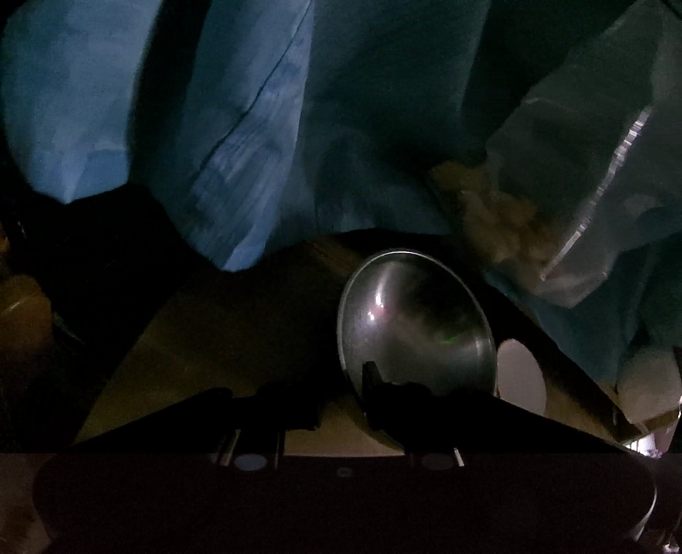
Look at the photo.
What is the distance between the camera and point [554, 206], in millimetres? About 155 millimeters.
What is the distance between the camera and point [381, 195], in millimetres? About 209 millimeters.
What is the distance between the camera and point [503, 227], in millimetres? About 194 millimeters.
What is the distance between the camera and point [537, 176], in millimetres? About 147 millimeters.
What is the distance between the camera and point [130, 80], in millimetres? About 61 millimeters.
